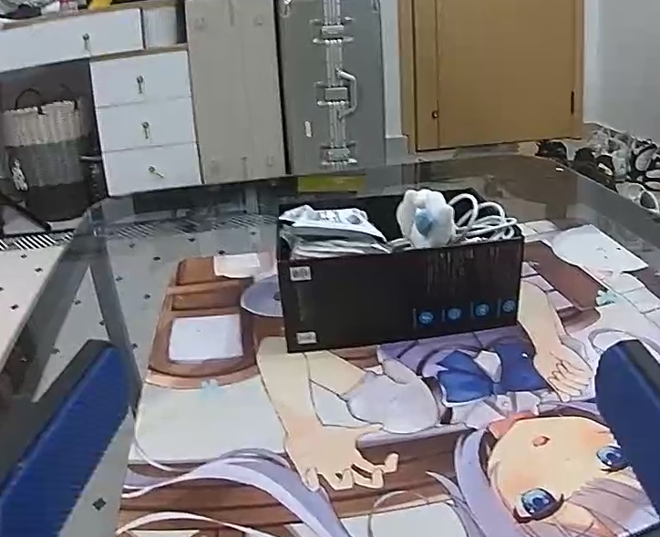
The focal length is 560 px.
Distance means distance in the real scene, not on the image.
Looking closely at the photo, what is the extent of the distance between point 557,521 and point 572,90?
2.605m

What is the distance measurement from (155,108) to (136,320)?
1.454 m

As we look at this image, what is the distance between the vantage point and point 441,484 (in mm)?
276

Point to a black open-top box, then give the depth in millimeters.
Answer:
[398, 294], 386 millimeters

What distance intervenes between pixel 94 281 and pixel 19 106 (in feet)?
6.341

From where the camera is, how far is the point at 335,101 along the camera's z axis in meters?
1.779

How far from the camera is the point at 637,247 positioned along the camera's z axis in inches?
19.75

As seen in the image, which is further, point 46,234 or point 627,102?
point 627,102

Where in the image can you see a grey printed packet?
[329,228]

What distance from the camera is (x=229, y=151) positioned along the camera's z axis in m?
1.834

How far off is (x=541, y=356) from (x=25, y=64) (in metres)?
1.824

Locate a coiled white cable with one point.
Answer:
[479, 228]

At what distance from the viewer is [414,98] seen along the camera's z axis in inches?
91.46

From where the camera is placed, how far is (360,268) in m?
0.374

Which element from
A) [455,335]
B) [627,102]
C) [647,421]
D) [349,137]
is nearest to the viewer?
[647,421]

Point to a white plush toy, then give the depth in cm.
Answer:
(420, 218), 36.8 cm

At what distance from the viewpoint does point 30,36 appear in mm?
1536

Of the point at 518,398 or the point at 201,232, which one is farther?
the point at 201,232

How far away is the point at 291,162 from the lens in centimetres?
188.8

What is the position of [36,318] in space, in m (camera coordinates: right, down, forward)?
(-0.264, 0.053, 0.457)

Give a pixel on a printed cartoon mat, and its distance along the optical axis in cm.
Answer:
(366, 450), 30.5 cm

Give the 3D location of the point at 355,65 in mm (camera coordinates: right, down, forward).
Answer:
(78, -657, 1735)
